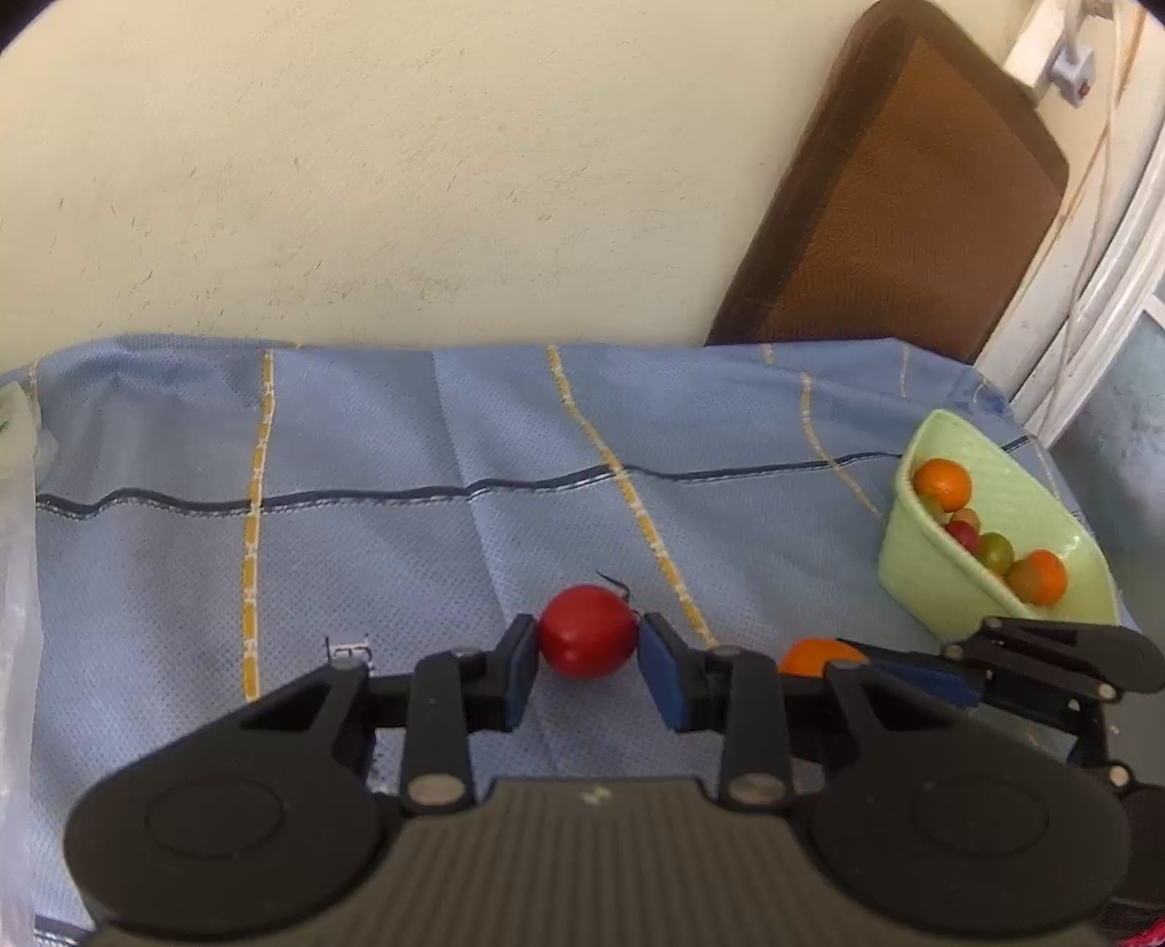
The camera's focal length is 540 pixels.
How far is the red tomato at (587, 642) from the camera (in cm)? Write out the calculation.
Real size: about 2.5 cm
Endpoints: (587, 584), (587, 677)
Size in the image = 677 - 584 = 93 px
Depth = focal length * real size / size in the image = 540 * 2.5 / 93 = 14.5 cm
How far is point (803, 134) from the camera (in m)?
0.244
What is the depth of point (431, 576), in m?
0.177
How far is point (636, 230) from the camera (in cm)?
28.6
